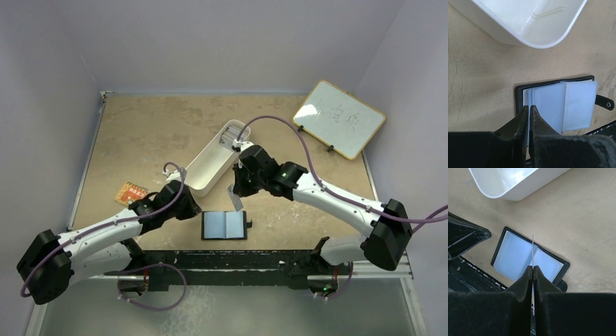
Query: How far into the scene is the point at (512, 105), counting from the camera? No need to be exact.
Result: 19 cm.
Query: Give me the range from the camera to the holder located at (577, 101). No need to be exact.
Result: 24 cm.
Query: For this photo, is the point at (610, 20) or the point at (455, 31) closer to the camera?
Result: The point at (455, 31).
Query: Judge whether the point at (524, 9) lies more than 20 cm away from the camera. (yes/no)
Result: No.
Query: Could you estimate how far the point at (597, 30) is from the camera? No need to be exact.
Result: 24 cm.
